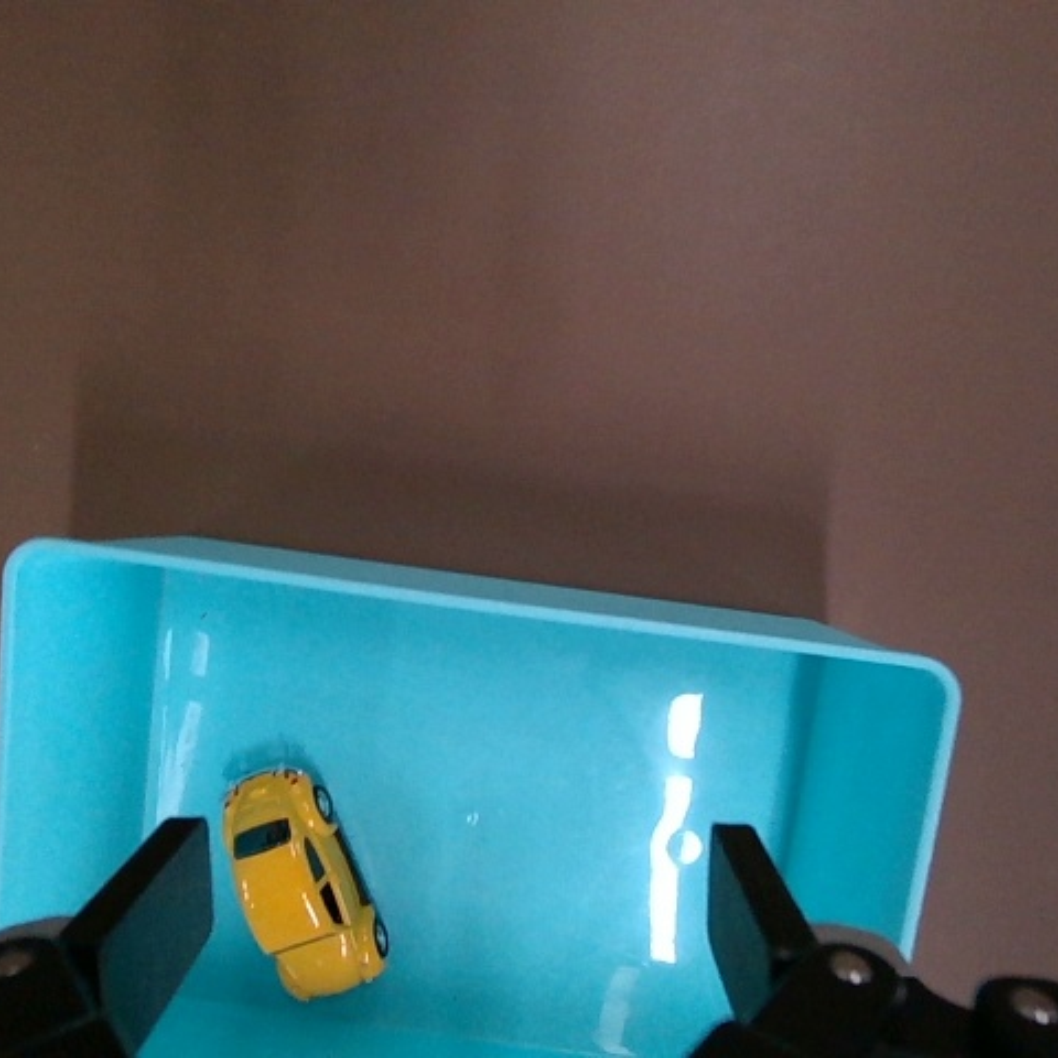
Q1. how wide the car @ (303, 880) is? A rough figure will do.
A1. Around 5 cm across.

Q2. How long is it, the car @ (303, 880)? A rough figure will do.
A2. I'd put the car @ (303, 880) at 11 cm.

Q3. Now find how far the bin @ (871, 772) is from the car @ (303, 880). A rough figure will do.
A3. Around 24 cm, point to point.

